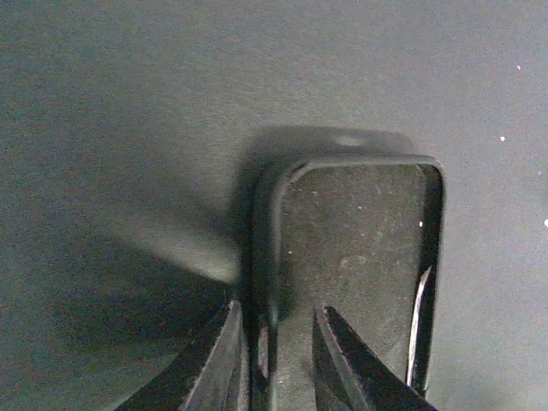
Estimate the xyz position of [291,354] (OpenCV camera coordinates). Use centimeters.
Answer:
(0.6, 4.8, 11.0)

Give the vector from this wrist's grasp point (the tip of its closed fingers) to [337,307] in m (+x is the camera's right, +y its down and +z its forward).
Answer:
(0.021, 0.002, 0.022)

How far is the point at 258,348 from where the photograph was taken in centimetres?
9.5

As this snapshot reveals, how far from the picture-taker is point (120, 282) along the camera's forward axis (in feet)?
0.26

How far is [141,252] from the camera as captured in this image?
8.0 centimetres

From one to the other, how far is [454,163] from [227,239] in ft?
0.34

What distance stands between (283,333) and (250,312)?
0.02 m

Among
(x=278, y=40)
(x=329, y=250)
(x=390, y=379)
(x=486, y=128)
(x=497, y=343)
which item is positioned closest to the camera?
(x=390, y=379)

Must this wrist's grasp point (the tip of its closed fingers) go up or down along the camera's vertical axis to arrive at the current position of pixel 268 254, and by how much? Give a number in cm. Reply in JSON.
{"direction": "up", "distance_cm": 2.1}

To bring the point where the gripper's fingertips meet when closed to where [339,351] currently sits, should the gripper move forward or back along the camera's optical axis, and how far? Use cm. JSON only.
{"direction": "back", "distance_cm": 3.0}

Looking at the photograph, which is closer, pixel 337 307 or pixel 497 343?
pixel 337 307

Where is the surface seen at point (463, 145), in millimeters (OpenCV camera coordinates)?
(78, -26, 139)

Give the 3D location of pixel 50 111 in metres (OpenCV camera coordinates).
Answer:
(-0.045, -0.019, 0.066)

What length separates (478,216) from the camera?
0.15 metres

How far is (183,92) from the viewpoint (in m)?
0.08

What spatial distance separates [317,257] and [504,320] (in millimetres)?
150

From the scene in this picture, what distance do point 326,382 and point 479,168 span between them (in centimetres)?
12.1

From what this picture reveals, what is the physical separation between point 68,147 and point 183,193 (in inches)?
1.03

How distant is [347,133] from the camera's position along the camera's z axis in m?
0.11

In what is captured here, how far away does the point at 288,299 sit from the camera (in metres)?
0.10

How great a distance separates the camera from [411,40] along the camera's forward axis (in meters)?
0.11

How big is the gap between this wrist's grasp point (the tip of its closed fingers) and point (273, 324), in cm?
0.3

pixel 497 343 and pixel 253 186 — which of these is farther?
pixel 497 343

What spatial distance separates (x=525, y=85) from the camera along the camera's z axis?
15.5 cm

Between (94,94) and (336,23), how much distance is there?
0.07 meters

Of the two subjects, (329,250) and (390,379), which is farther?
(329,250)

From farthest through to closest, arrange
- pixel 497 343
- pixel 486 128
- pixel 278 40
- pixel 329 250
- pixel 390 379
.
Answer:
pixel 497 343 > pixel 486 128 > pixel 329 250 > pixel 278 40 > pixel 390 379
